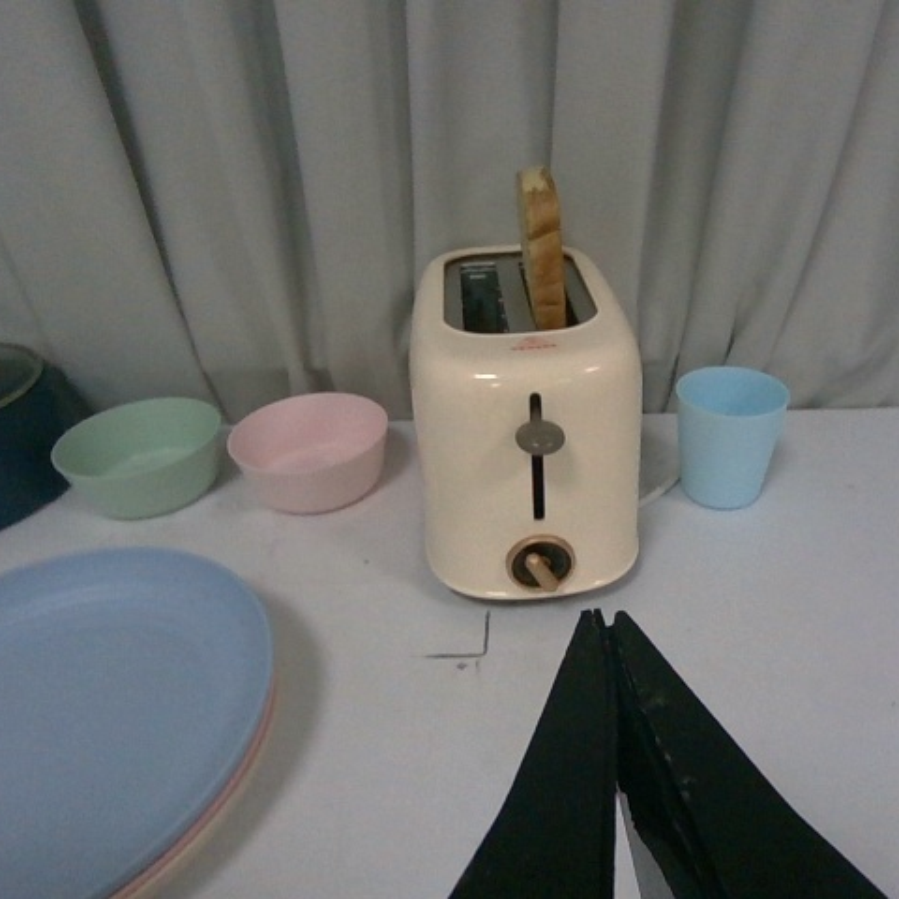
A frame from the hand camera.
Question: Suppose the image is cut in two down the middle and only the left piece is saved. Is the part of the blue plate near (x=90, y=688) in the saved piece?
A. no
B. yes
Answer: B.

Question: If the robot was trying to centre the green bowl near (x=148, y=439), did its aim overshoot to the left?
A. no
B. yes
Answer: A.

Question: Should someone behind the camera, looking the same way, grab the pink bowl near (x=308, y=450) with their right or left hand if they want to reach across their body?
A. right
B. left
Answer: A.

